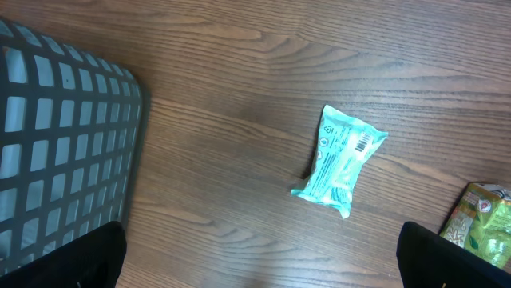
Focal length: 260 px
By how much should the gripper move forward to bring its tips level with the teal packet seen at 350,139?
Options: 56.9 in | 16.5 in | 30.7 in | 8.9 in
8.9 in
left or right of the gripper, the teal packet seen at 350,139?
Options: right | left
right
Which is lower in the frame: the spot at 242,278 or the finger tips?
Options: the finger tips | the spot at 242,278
the spot at 242,278
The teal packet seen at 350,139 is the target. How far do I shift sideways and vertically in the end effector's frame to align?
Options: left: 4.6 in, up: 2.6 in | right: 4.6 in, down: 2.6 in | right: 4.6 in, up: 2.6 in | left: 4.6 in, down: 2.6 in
right: 4.6 in, down: 2.6 in
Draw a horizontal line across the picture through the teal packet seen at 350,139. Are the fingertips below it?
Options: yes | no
yes
